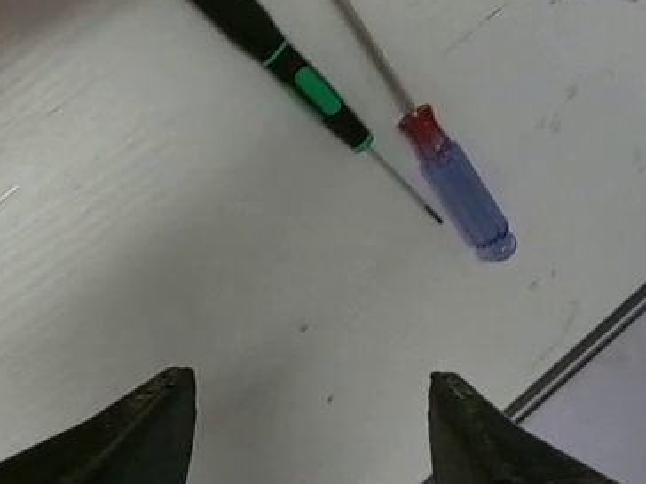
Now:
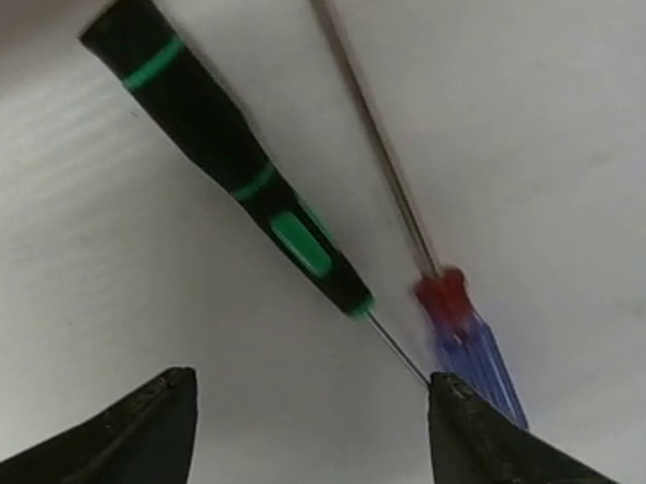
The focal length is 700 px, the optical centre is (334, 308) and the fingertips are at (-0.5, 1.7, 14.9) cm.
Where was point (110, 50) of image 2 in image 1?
out of view
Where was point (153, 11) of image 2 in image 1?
out of view
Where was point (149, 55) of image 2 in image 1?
out of view
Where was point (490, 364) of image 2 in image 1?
[464, 173]
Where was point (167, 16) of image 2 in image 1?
out of view
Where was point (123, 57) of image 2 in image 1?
out of view
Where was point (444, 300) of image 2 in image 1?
[422, 128]
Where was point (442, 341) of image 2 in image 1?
[426, 159]
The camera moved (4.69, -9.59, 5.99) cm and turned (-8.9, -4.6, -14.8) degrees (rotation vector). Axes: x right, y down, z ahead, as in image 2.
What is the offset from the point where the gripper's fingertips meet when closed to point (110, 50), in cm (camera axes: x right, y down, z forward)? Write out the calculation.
In image 1: out of view, so can't triangulate
Estimated depth ~ 14.7 cm
Right of the camera = (x - centre x) * depth / focal length = (110 - 334) * 14.7 / 700 = -4.7 cm
Down from the camera = (y - centre y) * depth / focal length = (50 - 308) * 14.7 / 700 = -5.4 cm
Offset = (right, down, depth) - fingertips = (-4.7, -5.4, 14.7) - (-0.5, 1.7, 14.9) = (-4.2, -7.1, -0.2) cm
If I closed now, would that point be between the fingertips? no
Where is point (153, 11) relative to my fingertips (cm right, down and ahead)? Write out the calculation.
In image 1: out of view, so can't triangulate
Estimated depth ~ 14.7 cm
Right of the camera = (x - centre x) * depth / focal length = (153 - 334) * 14.7 / 700 = -3.8 cm
Down from the camera = (y - centre y) * depth / focal length = (11 - 308) * 14.7 / 700 = -6.2 cm
Offset = (right, down, depth) - fingertips = (-3.8, -6.2, 14.7) - (-0.5, 1.7, 14.9) = (-3.3, -7.9, -0.2) cm
If I closed now, would that point be between the fingertips? no
